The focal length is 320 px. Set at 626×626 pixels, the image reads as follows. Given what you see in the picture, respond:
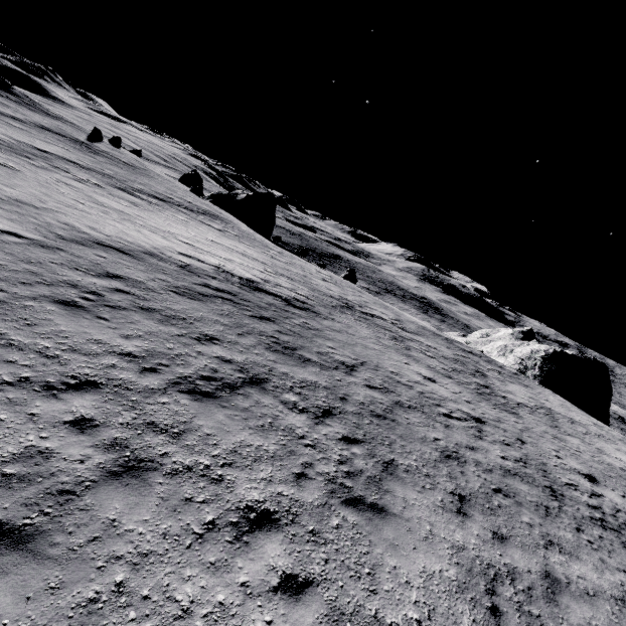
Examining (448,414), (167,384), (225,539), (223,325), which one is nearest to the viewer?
(225,539)

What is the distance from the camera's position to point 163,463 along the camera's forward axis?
538cm

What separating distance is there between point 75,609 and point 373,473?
5.87m

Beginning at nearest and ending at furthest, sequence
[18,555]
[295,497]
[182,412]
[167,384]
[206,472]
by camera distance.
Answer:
[18,555]
[206,472]
[295,497]
[182,412]
[167,384]

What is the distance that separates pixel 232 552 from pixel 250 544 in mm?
288

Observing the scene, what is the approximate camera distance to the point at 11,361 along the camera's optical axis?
19.2 ft

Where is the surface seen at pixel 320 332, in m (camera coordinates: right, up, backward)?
(0.38, -0.97, -15.55)

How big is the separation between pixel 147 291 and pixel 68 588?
29.0 ft

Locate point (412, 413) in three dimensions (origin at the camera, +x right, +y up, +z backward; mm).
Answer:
(3695, -3737, -11894)

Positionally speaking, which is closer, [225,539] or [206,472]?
[225,539]

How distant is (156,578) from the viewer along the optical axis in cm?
392

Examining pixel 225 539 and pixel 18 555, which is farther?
pixel 225 539

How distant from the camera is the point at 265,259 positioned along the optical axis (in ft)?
85.1

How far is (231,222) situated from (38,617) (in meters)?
36.0

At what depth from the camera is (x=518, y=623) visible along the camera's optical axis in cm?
568

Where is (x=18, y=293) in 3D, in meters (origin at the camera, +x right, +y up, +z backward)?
(-6.97, 0.45, -7.71)

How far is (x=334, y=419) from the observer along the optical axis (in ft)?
29.7

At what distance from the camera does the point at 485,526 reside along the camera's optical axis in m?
7.76

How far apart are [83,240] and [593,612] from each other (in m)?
18.3

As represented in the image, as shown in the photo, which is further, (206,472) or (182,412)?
(182,412)

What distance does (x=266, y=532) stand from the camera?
5083 mm

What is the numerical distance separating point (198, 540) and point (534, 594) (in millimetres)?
6934

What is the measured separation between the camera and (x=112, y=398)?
6137 mm
